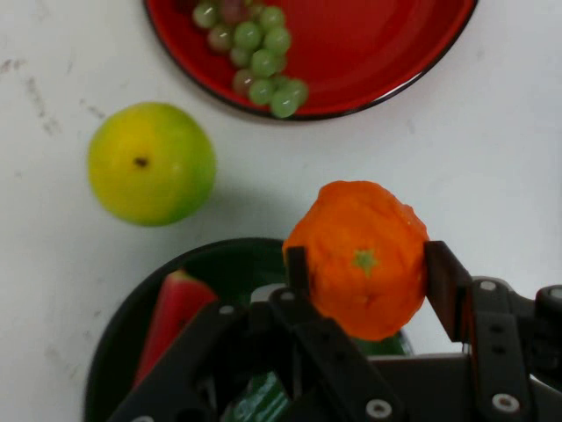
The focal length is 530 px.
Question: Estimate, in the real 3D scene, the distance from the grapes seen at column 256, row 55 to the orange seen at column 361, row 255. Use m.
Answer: About 0.206 m.

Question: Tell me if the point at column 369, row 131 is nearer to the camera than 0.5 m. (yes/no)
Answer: Yes.

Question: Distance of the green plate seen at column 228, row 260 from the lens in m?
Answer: About 0.356 m.

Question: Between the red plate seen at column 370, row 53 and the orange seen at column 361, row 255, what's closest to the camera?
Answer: The orange.

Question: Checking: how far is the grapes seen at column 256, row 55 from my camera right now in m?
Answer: About 0.349 m.

